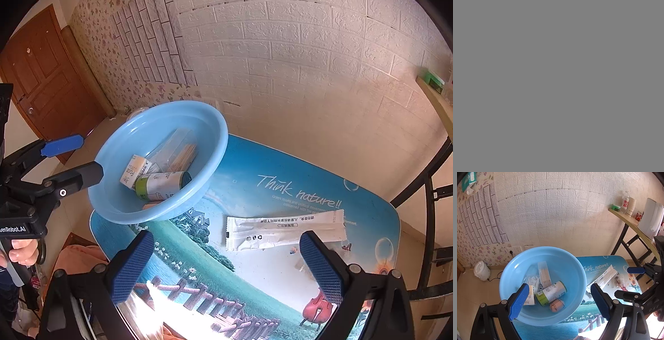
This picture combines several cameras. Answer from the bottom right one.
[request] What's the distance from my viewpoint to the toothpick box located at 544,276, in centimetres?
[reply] 25.6 centimetres.
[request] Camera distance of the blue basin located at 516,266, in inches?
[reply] 10.4 inches.
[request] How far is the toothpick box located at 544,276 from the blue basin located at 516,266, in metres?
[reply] 0.109 metres.
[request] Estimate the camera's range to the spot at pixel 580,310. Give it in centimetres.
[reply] 22.8 centimetres.
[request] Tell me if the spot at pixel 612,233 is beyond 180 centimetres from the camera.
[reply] No.
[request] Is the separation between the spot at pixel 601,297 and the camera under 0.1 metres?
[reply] Yes.
